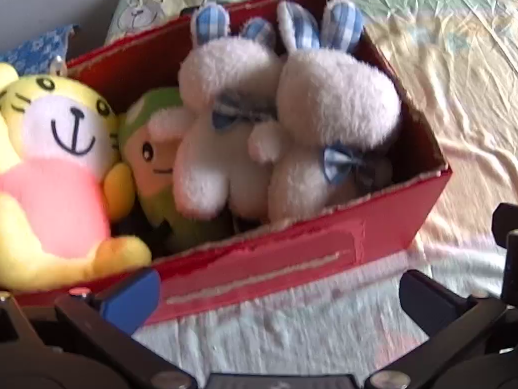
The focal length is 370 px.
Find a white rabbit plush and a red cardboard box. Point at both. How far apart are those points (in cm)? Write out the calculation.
White rabbit plush: pixel (339, 109), depth ≈ 18.5 cm
Red cardboard box: pixel (264, 260), depth ≈ 20.4 cm
Gap across the image ≈ 8.9 cm
Depth gap = 20.4 - 18.5 = 1.9 cm
Total distance = √(gap across the image² + depth gap²) = √(8.9² + 1.9²) = 9.1 cm
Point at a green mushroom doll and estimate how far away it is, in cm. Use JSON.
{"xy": [150, 161], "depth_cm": 24.3}
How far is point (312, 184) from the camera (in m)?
0.20
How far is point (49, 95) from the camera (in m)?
0.21
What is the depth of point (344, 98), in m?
0.18
